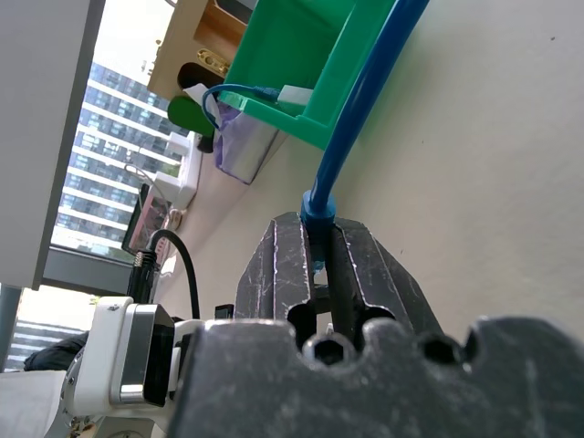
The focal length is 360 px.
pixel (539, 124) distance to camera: 5.4 inches.
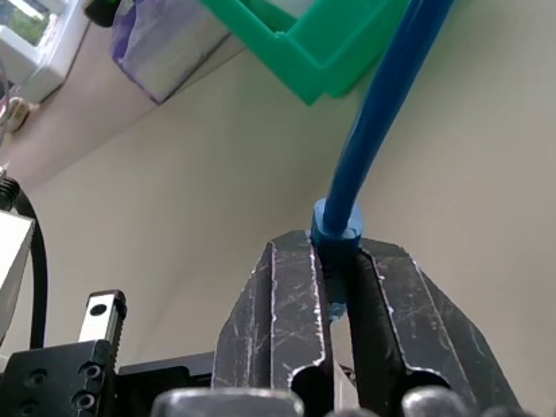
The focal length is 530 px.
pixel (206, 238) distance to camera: 10.0 inches.
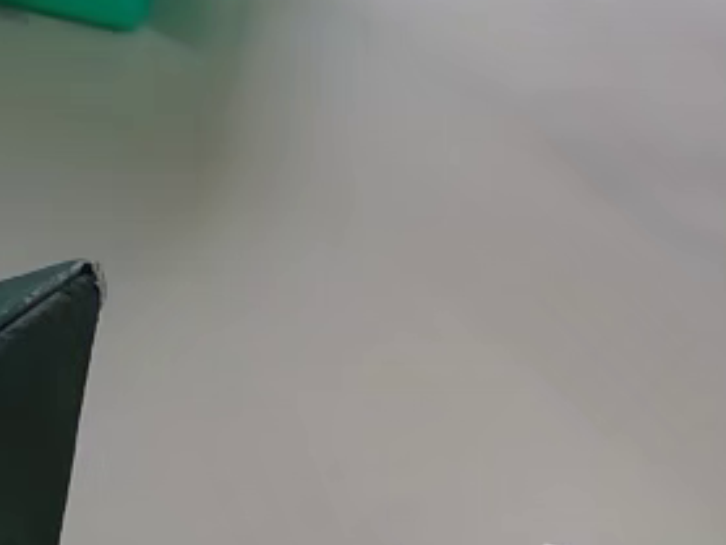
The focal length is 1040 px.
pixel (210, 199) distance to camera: 9.4 inches.
